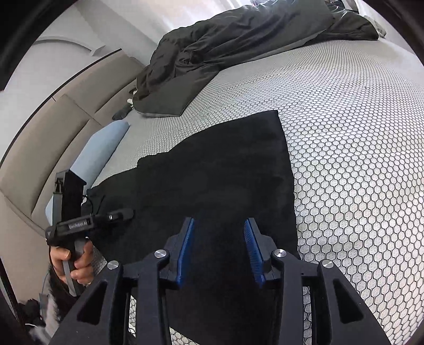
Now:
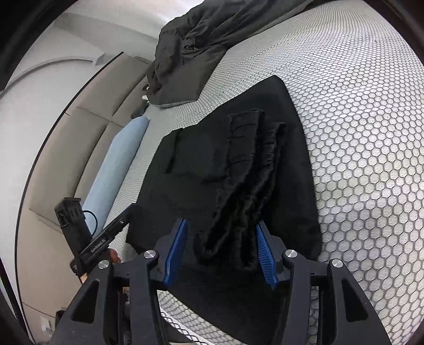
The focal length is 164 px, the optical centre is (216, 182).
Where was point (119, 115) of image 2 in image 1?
[101, 113]
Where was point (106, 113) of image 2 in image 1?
[90, 108]
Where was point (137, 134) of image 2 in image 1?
[113, 137]
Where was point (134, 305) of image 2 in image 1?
on the gripper
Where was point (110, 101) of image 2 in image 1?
[95, 97]
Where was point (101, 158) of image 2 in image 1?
[73, 154]
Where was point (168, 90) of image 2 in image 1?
[154, 99]
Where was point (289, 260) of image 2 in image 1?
on the gripper
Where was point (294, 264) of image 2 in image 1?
on the gripper
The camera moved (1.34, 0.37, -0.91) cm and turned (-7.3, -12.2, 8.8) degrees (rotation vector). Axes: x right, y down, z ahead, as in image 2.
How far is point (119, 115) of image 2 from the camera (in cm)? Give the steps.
Same point in image 1: (101, 113)
Lens distortion: too large to triangulate
Depth ≈ 145.6 cm
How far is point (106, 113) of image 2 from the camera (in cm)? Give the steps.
Same point in image 1: (90, 108)
Lens distortion: too large to triangulate
Depth ≈ 134.6 cm
